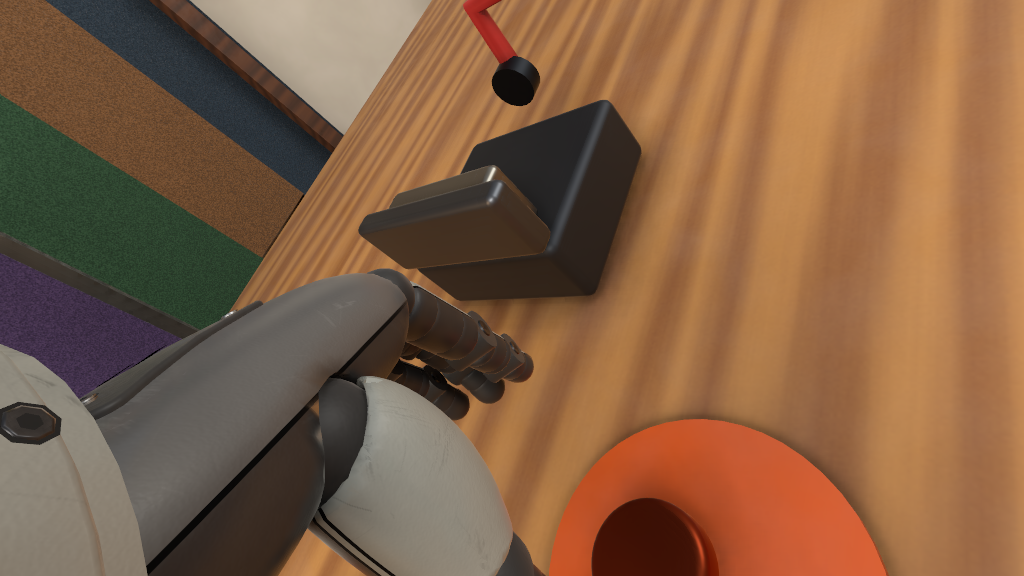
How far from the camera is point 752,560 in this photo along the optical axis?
203 millimetres

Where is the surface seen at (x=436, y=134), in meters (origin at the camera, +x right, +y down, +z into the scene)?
(-0.106, -0.216, 0.720)

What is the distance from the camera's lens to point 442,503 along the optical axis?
0.075 metres

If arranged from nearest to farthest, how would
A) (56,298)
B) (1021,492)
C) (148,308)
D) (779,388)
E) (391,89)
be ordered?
(1021,492)
(779,388)
(391,89)
(56,298)
(148,308)

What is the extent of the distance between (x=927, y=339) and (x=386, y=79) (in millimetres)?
1079

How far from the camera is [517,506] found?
301 millimetres

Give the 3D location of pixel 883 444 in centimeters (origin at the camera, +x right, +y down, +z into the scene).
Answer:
(15.0, 6.3, 20.7)

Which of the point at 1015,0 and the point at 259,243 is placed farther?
the point at 259,243

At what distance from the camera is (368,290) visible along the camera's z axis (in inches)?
3.96

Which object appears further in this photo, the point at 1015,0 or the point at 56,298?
the point at 56,298

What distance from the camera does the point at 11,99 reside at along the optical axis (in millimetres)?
1143

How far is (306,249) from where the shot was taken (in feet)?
2.642

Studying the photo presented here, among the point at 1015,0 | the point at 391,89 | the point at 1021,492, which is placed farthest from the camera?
the point at 391,89

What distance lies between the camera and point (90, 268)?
1228 millimetres

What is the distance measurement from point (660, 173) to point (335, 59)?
1826mm

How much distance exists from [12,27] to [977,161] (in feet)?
5.579

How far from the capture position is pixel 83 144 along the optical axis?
1.229 metres

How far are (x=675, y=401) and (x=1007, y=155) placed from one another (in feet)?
0.625

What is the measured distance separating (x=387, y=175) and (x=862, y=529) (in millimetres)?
695

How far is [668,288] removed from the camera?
1.044ft

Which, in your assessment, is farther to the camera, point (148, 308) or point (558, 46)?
point (148, 308)

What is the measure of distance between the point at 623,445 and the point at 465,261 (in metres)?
0.163

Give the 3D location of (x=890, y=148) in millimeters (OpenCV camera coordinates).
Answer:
(204, -75, 276)
